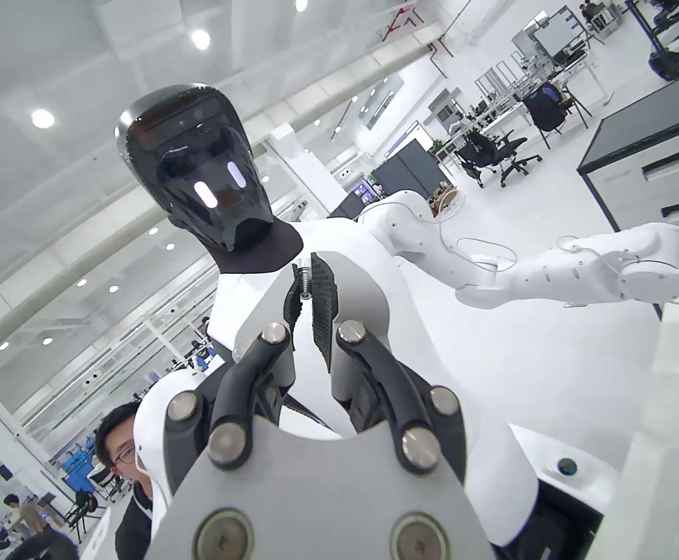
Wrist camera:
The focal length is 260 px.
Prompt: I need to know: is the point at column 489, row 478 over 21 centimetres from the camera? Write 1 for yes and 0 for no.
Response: 1

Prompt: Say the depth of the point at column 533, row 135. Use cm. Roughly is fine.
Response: 319 centimetres

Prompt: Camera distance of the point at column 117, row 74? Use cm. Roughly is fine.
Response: 249 centimetres

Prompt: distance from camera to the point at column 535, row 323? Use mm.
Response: 1493 millimetres

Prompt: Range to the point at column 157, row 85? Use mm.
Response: 2902 millimetres

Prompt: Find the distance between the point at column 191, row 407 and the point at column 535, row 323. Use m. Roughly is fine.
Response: 1.85 metres

